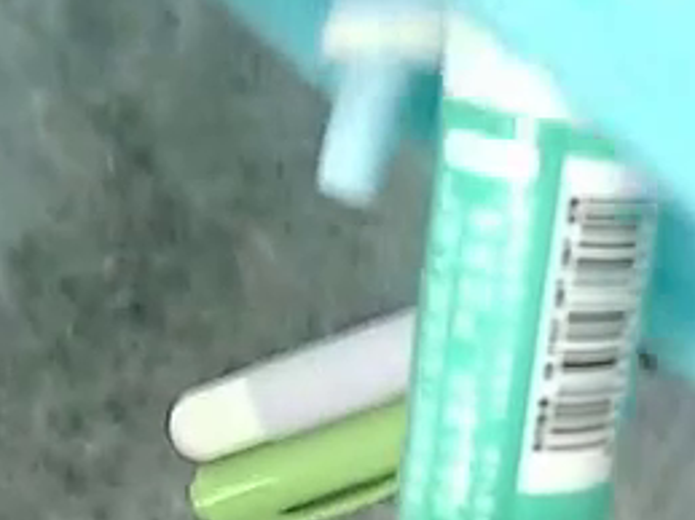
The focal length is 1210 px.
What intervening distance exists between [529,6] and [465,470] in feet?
0.131

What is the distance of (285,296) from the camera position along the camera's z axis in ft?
0.657

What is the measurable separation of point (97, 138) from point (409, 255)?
0.050 meters

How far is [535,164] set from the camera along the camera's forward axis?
0.098m

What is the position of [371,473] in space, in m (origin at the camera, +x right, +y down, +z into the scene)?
(0.004, 0.035, 0.197)

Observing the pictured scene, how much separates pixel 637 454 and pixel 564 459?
0.098 m

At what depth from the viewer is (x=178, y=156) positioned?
7.78 inches

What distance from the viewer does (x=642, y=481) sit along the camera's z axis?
0.198m

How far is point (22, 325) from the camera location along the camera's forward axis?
208 mm

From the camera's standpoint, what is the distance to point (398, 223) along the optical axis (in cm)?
19.5

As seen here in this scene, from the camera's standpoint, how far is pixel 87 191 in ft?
0.660

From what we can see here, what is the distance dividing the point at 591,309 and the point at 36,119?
0.122 meters

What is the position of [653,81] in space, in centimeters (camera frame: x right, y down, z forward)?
(2.4, -1.4, 9.6)

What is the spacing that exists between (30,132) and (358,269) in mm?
53

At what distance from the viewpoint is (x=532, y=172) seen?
0.098m

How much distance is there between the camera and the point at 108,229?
20.2 centimetres

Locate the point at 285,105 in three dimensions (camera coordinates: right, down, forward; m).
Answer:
(-0.009, -0.023, 0.193)
